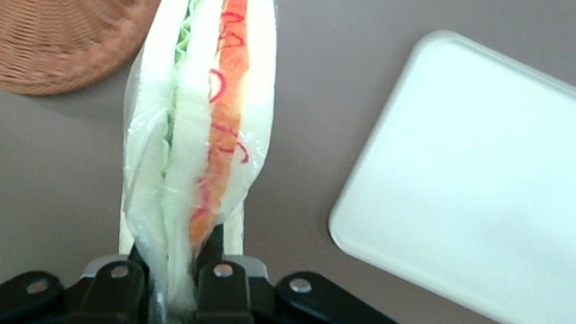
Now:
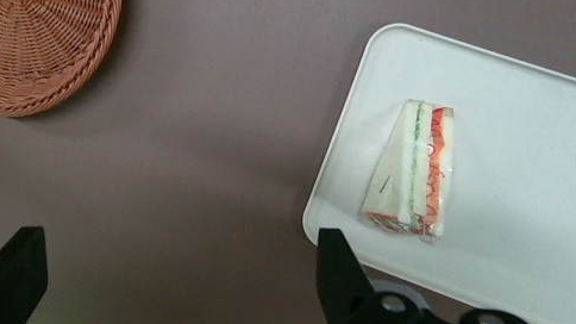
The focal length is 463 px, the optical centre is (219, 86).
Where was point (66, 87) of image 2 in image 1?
[95, 66]
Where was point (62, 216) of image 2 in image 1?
[69, 203]
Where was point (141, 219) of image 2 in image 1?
hidden
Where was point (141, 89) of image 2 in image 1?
hidden
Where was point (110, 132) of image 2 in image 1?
hidden
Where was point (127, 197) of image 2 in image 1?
hidden
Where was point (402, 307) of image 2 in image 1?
on the gripper
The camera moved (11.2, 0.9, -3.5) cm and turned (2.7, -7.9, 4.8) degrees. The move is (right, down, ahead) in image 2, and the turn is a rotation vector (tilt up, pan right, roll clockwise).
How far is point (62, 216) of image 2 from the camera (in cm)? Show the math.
In image 1: (69, 203)
Lens distortion: small
Corrected for the turn = (69, 203) rotated by (-2.7, 7.9, -4.8) degrees = (146, 232)
Shift in x = 146 - 62 = 84 px
Pixels from centre = 146 - 219 = -73 px
Depth = (focal length * move right - pixels from centre * move ahead) / shift = (463 * 11.2 - (-73) * (-3.5)) / 84 = (5185.6 - 255.5) / 84 = 4930.1 / 84 = 58.7 cm
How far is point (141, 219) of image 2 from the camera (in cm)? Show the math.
In image 1: hidden, so can't triangulate
Depth by eye ≈ 56.6 cm
